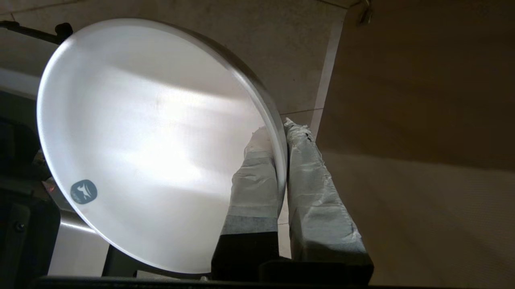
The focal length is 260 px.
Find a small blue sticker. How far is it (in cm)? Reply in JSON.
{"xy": [83, 192], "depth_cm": 13.0}
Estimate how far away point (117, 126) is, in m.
0.135
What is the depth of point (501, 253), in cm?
15.3
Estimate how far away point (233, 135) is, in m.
0.139
